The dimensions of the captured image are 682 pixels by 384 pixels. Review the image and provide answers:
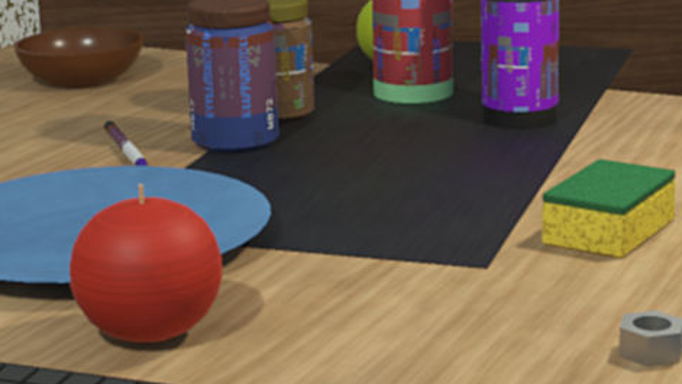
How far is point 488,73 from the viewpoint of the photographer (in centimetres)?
125.8

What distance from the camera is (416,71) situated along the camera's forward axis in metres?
1.336

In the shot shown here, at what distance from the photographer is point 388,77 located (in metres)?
1.346

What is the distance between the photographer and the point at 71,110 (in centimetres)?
135.3

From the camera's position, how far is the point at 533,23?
1231 mm

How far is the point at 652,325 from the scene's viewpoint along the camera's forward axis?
0.846 m

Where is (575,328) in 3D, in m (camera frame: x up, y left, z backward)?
(-0.076, -0.131, -0.874)

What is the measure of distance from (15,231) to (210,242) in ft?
0.770

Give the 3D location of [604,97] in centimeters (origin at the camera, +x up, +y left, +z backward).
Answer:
(8.1, -22.7, -134.5)

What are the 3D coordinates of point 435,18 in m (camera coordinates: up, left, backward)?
(0.148, -0.080, -1.327)

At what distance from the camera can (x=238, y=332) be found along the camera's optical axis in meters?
0.883

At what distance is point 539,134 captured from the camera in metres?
1.243

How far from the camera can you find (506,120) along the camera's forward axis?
125.8cm
